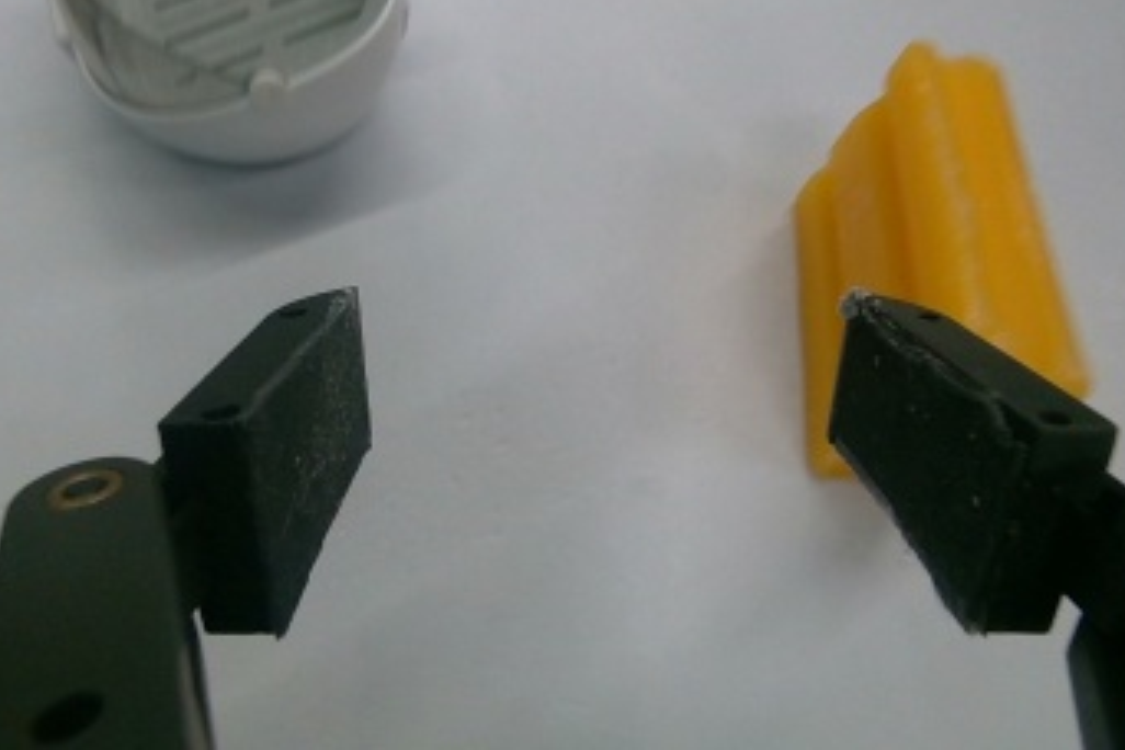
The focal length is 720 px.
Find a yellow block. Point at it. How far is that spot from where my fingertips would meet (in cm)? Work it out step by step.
Where the fingertips would meet: at (619, 368), depth ≈ 11.2 cm
Yellow block: at (922, 228), depth ≈ 17.3 cm
Ahead = object depth − fingertip depth = 17.3 − 11.2 = 6.1 cm
Right of the fingertips ≈ 7.9 cm
Down from the fingertips ≈ -3.3 cm
Distance = √(ahead² + right² + down²) = √(6.1² + 7.9² + (-3.3)²) = 10.5 cm
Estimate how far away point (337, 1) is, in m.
0.20
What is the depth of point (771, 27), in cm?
30.4
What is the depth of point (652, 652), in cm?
17.4
